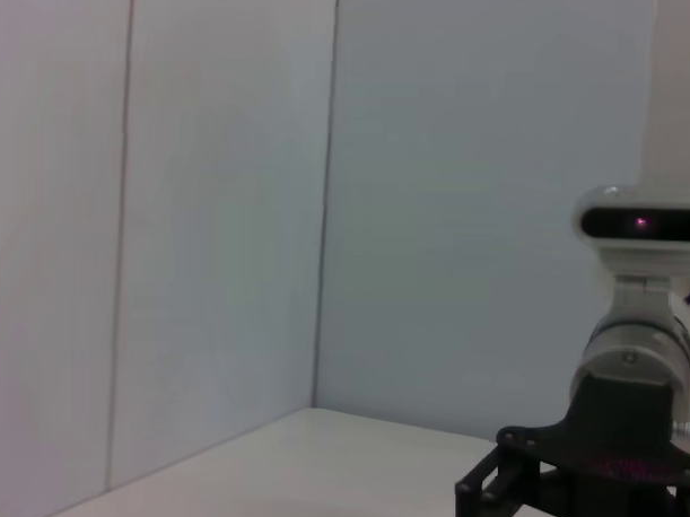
The surface at <79, 259> appears at a camera distance of 0.534 m.
The camera depth at the surface at <294, 341> is 0.870 m.
The surface at <315, 152> lies at roughly 0.878 m from the camera.
